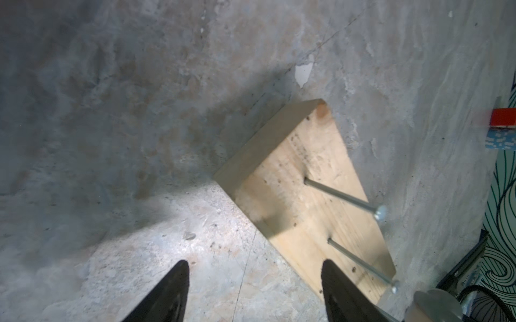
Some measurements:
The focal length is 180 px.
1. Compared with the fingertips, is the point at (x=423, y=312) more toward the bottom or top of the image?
Bottom.
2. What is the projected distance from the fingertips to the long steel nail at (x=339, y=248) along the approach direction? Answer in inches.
1.2 in.
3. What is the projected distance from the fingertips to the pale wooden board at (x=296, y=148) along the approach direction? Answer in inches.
1.4 in.
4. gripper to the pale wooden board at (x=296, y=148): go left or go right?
Right.
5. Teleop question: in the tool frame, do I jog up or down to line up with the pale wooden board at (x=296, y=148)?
Up.
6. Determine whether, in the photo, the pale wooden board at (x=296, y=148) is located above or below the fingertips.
Above.
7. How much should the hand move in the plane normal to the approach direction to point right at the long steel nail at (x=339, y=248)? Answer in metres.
Right by 0.063 m, down by 0.025 m.
